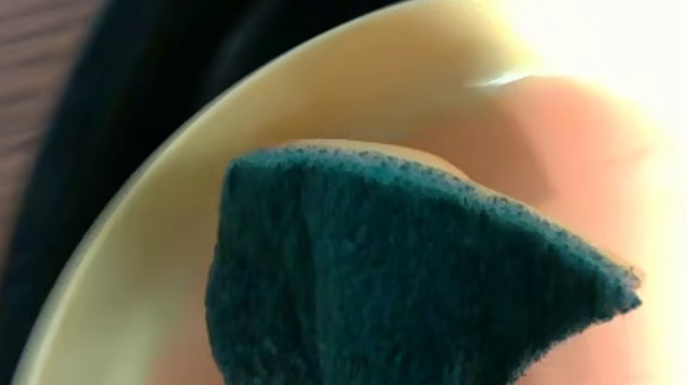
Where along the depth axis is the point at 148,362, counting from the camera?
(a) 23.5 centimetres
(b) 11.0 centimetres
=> b
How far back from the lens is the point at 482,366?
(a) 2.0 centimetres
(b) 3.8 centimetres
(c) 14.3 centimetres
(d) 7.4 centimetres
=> d
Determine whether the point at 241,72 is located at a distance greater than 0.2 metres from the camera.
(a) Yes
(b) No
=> b
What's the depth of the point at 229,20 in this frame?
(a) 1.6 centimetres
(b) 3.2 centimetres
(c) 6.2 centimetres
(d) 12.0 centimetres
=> d
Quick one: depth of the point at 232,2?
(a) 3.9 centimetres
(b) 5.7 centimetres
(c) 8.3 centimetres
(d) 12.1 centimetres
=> d
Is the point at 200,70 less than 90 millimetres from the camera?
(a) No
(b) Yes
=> a
